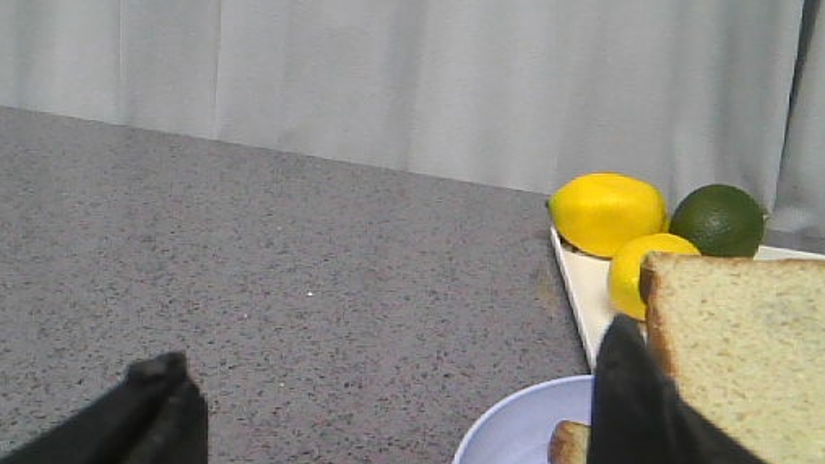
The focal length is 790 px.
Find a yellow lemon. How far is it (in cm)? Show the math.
Position in the image: (604, 208)
Endpoints: (559, 235), (652, 186)
Apparent size = √((652 - 559)² + (235 - 186)²) = 105 px
Actual size ≈ 7.9 cm
Distance = focal length × actual size / apparent size = 790 × 7.9 / 105 = 59.4 cm
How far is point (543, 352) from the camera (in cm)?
47.4
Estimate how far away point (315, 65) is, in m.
0.719
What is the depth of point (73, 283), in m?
0.470
